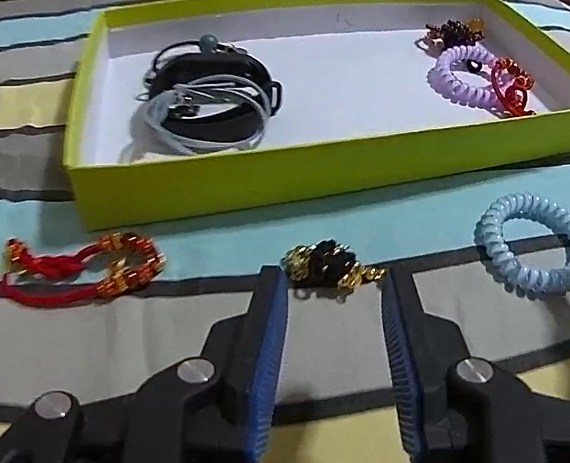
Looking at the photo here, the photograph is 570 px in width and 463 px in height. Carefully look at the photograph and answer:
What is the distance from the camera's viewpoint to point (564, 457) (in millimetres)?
66

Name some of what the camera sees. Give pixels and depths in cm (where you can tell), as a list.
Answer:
- small black-and-gold trinket (332, 271): 17.3 cm
- red beaded bracelet (84, 267)
- lilac coil hair tie (464, 76)
- shallow lime-green box lid (340, 177): 19.5 cm
- dark flower-like ornament (452, 29): 27.4 cm
- pale blue coil hair tie (533, 256)

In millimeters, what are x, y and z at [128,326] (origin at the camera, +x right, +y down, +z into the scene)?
(-56, 35, 163)

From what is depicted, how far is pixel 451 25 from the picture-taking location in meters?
0.275

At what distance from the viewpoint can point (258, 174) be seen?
18.3 centimetres

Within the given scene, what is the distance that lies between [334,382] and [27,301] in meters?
0.118

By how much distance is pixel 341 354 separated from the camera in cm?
16.0

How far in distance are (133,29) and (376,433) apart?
25.8 centimetres

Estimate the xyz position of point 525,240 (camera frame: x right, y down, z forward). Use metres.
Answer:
(0.105, 0.007, 0.192)

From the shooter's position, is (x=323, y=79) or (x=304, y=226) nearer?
(x=304, y=226)

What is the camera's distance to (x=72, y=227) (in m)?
0.189

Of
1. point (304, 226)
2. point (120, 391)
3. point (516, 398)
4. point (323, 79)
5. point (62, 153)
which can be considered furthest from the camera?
point (323, 79)

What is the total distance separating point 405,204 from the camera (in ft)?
0.672

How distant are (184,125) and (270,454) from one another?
142 millimetres

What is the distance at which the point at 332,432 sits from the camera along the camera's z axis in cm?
14.2

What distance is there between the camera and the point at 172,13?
0.268 meters

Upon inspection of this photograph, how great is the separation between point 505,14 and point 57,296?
12.79 inches

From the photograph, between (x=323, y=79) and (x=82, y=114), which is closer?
(x=82, y=114)
